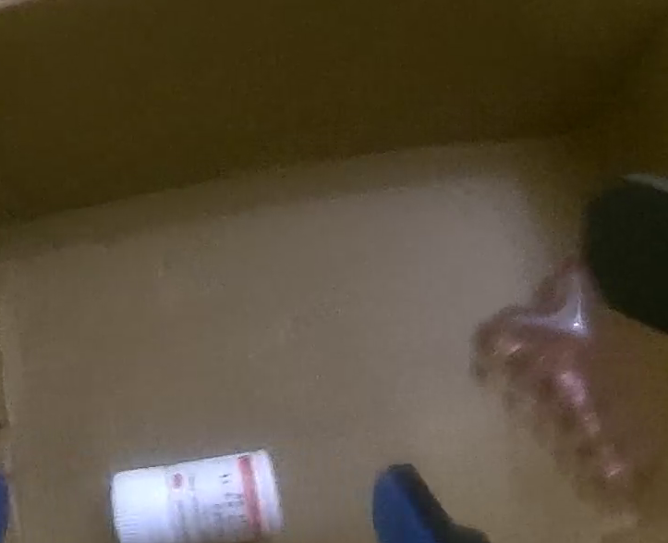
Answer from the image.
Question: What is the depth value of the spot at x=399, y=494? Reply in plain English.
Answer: Its depth is about 10.2 cm.

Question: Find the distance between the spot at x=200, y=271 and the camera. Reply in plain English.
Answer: The depth is 20.2 cm.

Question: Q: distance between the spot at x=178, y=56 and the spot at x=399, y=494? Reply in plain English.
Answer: About 12.7 cm, straight-line.

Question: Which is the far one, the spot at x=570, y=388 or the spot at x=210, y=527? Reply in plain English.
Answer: The spot at x=570, y=388 is further.

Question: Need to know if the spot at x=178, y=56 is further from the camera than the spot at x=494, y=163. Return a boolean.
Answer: false

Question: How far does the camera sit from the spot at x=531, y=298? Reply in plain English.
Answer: Depth: 21.8 cm.

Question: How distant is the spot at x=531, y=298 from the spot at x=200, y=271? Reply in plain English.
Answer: ~12.9 cm

